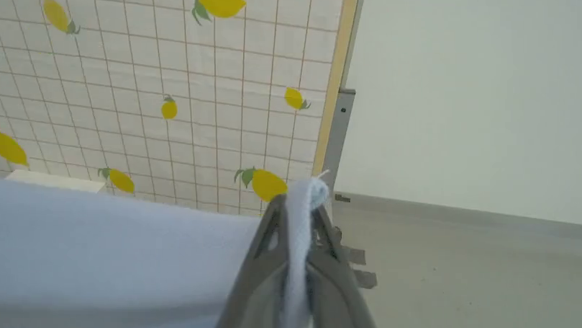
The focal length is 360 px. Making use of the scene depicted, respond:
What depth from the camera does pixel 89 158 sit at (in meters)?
0.754

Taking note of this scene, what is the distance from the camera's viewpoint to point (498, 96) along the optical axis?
780 millimetres

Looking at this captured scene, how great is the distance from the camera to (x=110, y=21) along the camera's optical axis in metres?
0.584

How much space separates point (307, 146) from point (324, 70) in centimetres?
15.3

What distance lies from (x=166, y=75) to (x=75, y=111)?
220 millimetres

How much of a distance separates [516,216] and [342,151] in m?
0.523

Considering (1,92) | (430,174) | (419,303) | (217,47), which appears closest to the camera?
(217,47)

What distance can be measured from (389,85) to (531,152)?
38.9 cm

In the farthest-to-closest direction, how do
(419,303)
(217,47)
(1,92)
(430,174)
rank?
(430,174)
(419,303)
(1,92)
(217,47)

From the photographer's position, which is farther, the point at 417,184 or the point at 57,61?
the point at 417,184

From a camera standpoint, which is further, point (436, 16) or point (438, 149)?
point (438, 149)

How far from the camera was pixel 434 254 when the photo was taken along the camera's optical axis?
3.140 feet

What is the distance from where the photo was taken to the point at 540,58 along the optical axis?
72.5 cm

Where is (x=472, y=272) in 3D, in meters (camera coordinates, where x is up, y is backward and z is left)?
(-0.280, -0.919, -0.471)

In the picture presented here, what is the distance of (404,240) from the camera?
98.8 centimetres

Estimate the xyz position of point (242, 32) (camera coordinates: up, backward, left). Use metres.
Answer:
(0.211, -0.576, 0.076)

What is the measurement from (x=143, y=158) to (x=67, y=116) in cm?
16.5

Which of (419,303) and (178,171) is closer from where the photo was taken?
(178,171)

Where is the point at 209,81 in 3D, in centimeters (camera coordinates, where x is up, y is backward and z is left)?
(14.5, -62.9, 14.2)

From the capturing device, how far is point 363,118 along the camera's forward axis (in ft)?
2.763

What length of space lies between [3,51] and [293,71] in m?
0.533

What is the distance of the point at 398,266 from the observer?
2.993 feet

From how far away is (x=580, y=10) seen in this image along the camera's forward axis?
667mm
